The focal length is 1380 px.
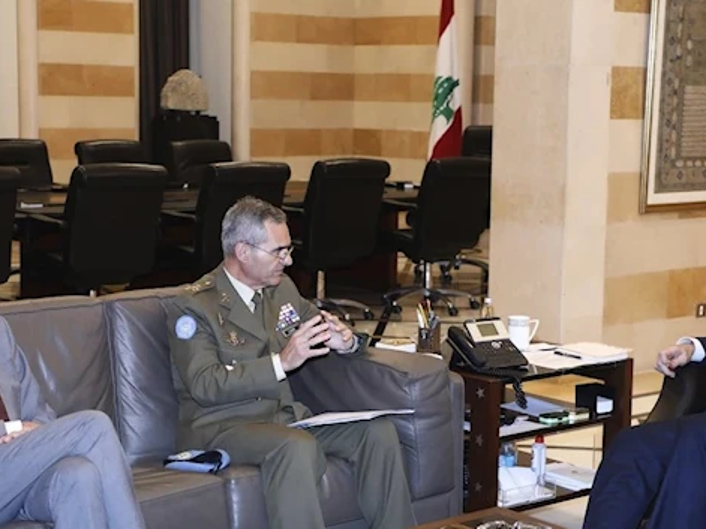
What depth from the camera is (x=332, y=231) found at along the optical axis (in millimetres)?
8426

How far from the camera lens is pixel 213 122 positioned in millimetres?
12066

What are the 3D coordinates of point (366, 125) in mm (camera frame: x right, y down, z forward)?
(131, -1358, 13422)

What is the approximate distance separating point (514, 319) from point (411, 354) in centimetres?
65

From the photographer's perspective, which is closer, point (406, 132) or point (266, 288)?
point (266, 288)

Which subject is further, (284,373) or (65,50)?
(65,50)

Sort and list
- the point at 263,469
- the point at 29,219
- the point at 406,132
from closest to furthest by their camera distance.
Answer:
the point at 263,469
the point at 29,219
the point at 406,132

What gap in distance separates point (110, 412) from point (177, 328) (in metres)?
0.35

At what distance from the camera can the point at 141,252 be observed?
774 centimetres

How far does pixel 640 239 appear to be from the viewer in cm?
735

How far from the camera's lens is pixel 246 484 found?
4089mm

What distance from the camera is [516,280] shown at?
7.25 metres

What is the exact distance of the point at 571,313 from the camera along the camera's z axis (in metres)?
7.04

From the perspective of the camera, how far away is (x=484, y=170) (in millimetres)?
8852

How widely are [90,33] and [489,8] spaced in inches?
140

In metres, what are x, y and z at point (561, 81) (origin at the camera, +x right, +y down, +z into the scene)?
(1.05, -0.92, 6.90)

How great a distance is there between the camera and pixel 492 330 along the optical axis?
16.1ft

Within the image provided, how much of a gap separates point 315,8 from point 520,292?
21.1 feet

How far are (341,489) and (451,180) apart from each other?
4.72 m

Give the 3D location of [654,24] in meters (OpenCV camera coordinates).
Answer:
(1.56, -1.25, 7.13)

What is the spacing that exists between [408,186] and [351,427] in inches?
226

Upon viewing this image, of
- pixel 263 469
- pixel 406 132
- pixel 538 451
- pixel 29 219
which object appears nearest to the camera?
pixel 263 469

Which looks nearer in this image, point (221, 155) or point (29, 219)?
point (29, 219)
